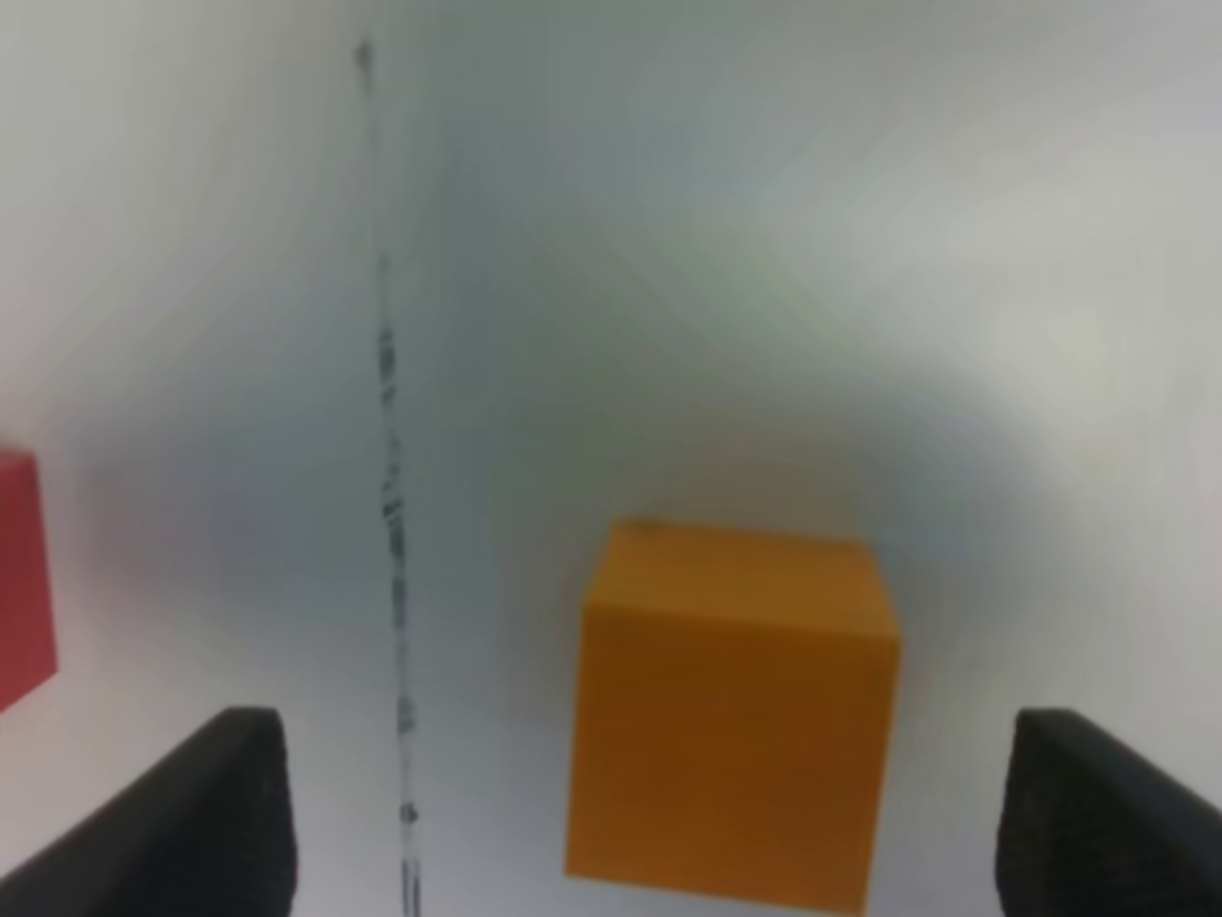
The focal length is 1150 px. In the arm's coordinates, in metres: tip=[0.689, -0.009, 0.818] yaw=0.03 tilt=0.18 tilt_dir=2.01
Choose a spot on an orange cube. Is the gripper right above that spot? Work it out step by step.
Orange cube: pixel (736, 717)
Where the gripper would land: (660, 670)
Gap right in the picture ~ 0.010 m
Gap up in the picture ~ -0.006 m
Picture right, in the arm's axes = (cos(yaw), sin(yaw)) = (cos(0.03), sin(0.03)) = (1.000, 0.030)
Picture up, in the arm's axes = (-sin(yaw), cos(yaw)) = (-0.030, 1.000)
Move = gap right * picture right + gap up * picture up = 0.010 * (1.000, 0.030) + (-0.006) * (-0.030, 1.000) = (0.010, -0.006) m
Goal = tip + move = (0.689, -0.009) + (0.010, -0.006) = (0.699, -0.015) m
Length of the move = sqrt(0.010**2 + (-0.006)**2) = 0.012 m
Lined up (within 0.02 m)? 0.012 < 0.02, so yes
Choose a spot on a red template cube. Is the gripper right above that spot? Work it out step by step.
Red template cube: pixel (18, 575)
Where the gripper would land: (660, 670)
Gap right in the picture ~ -0.103 m
Gap up in the picture ~ -0.003 m
Picture right, in the arm's axes = (cos(yaw), sin(yaw)) = (cos(0.03), sin(0.03)) = (1.000, 0.030)
Picture up, in the arm's axes = (-sin(yaw), cos(yaw)) = (-0.030, 1.000)
Move = gap right * picture right + gap up * picture up = -0.103 * (1.000, 0.030) + (-0.003) * (-0.030, 1.000) = (-0.103, -0.006) m
Goal = tip + move = (0.689, -0.009) + (-0.103, -0.006) = (0.586, -0.015) m
Length of the move = sqrt((-0.103)**2 + (-0.006)**2) = 0.103 m
Lined up (within 0.02 m)? 0.103 >= 0.02, so no
